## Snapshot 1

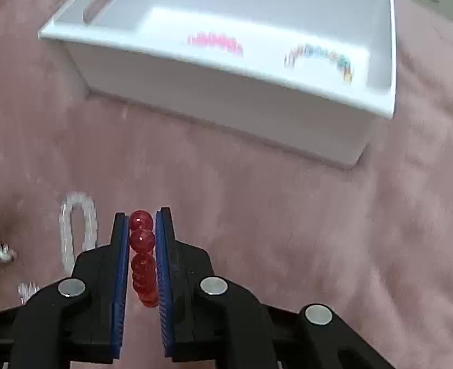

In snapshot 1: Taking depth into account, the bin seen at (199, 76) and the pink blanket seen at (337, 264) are 6.9 inches apart.
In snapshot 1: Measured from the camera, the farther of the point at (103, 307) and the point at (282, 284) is the point at (282, 284).
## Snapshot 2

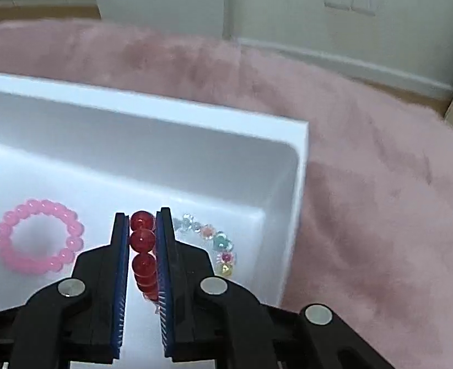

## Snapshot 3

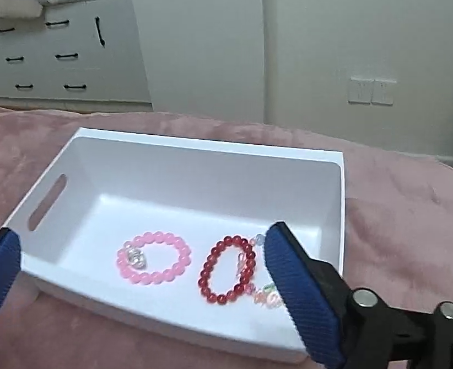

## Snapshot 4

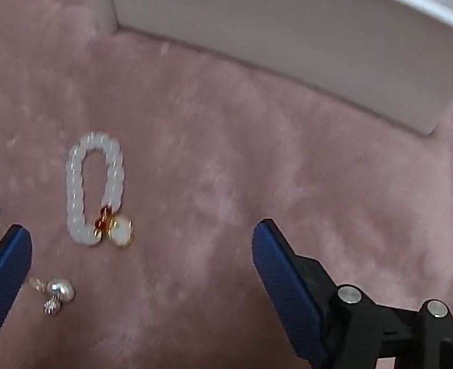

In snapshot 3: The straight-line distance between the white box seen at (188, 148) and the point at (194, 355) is 7.7 inches.
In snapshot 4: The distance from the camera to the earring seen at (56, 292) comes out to 5.9 inches.
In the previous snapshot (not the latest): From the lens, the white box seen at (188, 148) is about 12.9 inches away.
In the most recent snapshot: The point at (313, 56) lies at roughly 8.4 inches from the camera.
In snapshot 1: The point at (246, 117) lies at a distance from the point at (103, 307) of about 8.6 inches.
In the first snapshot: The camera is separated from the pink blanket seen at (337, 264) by 9.6 inches.
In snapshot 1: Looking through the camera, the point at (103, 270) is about 3.3 inches away.
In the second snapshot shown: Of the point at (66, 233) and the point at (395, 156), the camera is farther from the point at (395, 156).
